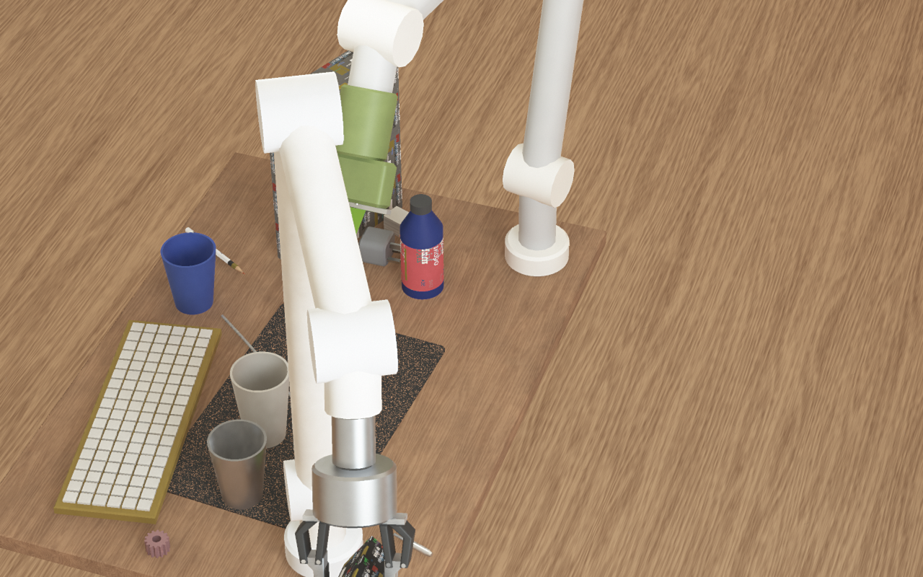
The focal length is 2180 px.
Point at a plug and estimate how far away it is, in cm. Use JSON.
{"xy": [378, 247], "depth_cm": 306.2}
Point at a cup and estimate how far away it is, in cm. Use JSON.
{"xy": [262, 392], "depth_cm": 272.9}
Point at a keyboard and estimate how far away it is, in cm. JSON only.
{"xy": [139, 423], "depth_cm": 282.4}
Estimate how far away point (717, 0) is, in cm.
493.0
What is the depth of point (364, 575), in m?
2.185
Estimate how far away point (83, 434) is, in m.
2.814
